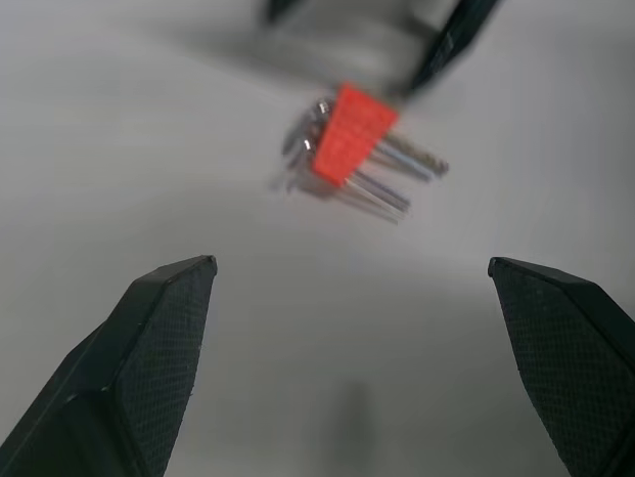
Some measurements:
Query: is the holder at pixel (x=349, y=139) closer than 9 centimeters to the camera
[A] No
[B] Yes
Result: A
Query: How far off is the point at (x=169, y=294) from whoever took this picture?
[A] 7 centimeters
[B] 5 centimeters
[C] 3 centimeters
[D] 11 centimeters
Result: A
Query: Report the depth value at the point at (x=456, y=163).
[A] 32 centimeters
[B] 18 centimeters
Result: B
Query: What is the depth value of the point at (x=558, y=419)?
[A] 14 centimeters
[B] 7 centimeters
Result: B
Query: I'd like to know which is nearer the camera: the point at (x=427, y=94) or the point at (x=537, y=357).
[A] the point at (x=537, y=357)
[B] the point at (x=427, y=94)
Result: A
Query: Could you estimate how far the point at (x=90, y=405) is from the camera?
[A] 3 centimeters
[B] 5 centimeters
Result: B
Query: Tell me the distance from the camera to the point at (x=534, y=397).
[A] 8 centimeters
[B] 13 centimeters
[C] 20 centimeters
[D] 31 centimeters
Result: A
